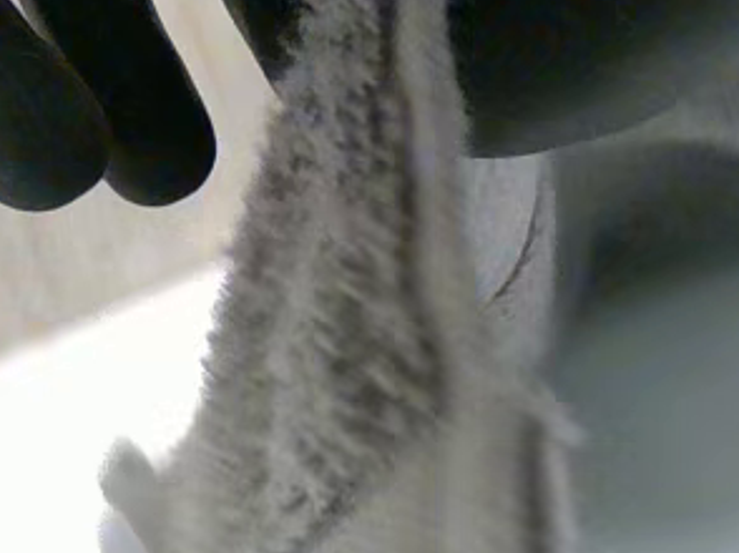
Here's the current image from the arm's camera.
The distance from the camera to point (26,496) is 42 cm.
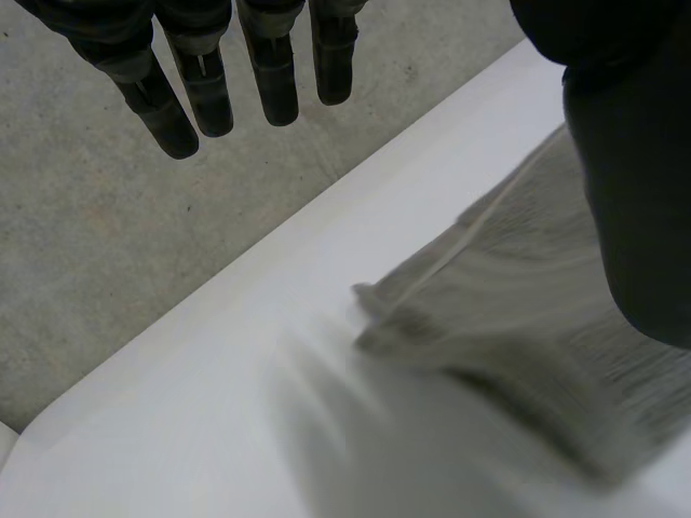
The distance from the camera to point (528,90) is 57 cm.
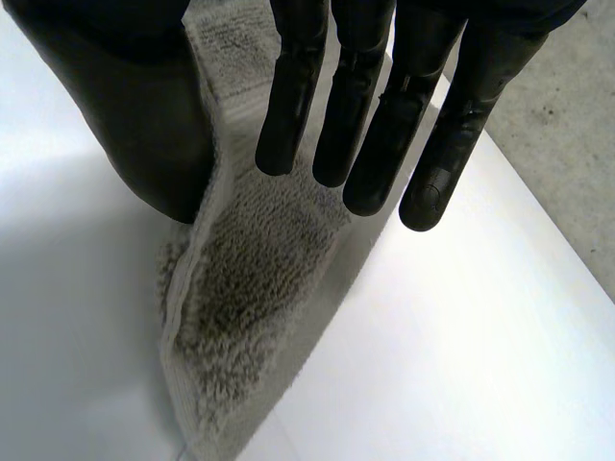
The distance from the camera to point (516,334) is 34 cm.
